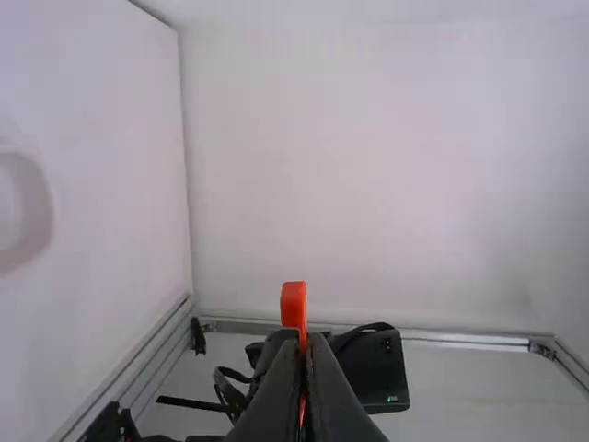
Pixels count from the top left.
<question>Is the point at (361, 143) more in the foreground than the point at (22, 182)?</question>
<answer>No</answer>
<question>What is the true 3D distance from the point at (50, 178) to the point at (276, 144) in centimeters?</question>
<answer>52.7 centimeters</answer>
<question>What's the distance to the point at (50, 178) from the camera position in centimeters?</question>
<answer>50.0 centimeters</answer>
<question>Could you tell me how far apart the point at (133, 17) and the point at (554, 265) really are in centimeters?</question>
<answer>112.3 centimeters</answer>
